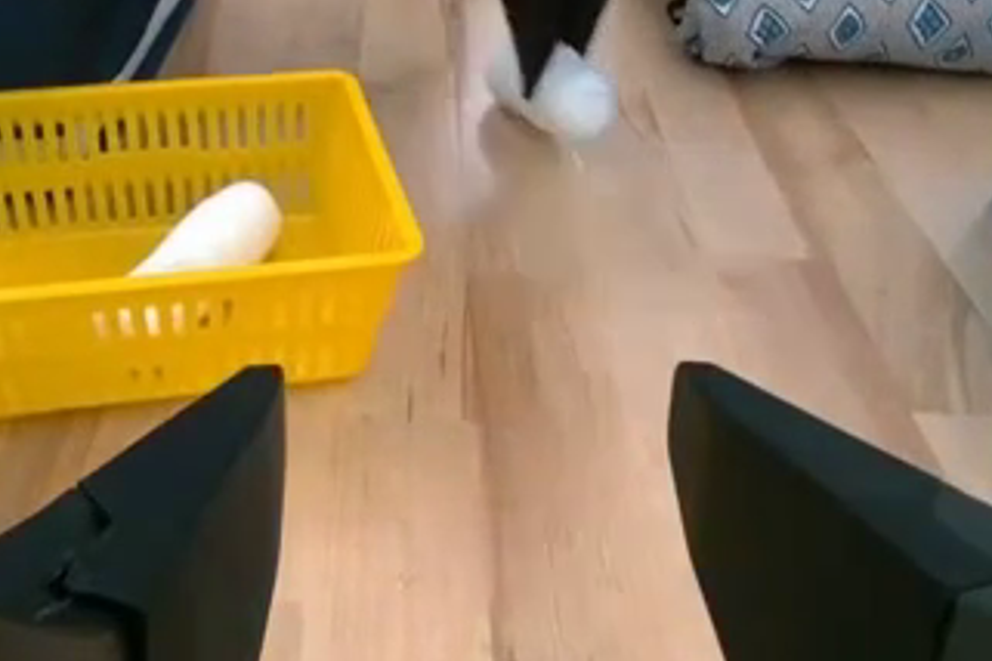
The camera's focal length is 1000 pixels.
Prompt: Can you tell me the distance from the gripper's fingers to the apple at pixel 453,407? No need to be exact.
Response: not found

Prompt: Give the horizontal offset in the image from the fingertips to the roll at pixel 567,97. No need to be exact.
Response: 7 cm to the right

